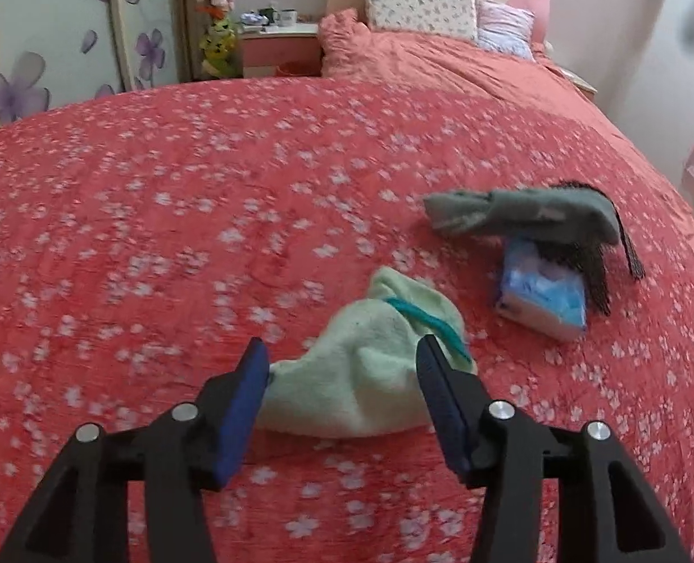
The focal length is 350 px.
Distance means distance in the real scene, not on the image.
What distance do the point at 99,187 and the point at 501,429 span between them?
0.289 m

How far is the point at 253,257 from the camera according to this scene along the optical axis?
185 millimetres

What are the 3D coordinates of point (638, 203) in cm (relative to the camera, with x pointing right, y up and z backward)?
(33.5, 8.4, -28.5)

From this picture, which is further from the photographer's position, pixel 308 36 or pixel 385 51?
pixel 308 36

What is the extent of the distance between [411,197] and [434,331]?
0.123 metres

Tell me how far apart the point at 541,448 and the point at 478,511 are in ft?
0.264

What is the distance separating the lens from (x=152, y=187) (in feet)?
0.701

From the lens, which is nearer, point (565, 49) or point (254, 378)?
point (254, 378)

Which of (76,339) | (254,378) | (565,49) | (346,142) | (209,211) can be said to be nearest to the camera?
(254,378)

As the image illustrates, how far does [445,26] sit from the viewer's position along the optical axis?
1489 mm

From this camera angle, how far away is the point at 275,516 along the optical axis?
0.361ft

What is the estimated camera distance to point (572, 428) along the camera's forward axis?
0.138m

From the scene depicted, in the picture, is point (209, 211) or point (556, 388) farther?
point (209, 211)

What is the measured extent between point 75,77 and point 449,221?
1.309m

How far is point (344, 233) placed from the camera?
20.2 cm

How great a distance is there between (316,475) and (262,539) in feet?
0.118

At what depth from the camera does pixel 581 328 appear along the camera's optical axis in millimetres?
153

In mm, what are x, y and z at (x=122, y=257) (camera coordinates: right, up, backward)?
(-134, 13, -175)

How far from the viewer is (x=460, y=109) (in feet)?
1.107

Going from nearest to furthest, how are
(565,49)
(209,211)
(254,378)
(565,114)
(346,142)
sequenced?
(254,378) < (209,211) < (346,142) < (565,114) < (565,49)

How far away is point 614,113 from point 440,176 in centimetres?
329.0

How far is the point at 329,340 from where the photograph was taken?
0.125m

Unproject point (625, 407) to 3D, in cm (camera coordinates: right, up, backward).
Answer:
(16.3, -7.7, -14.4)
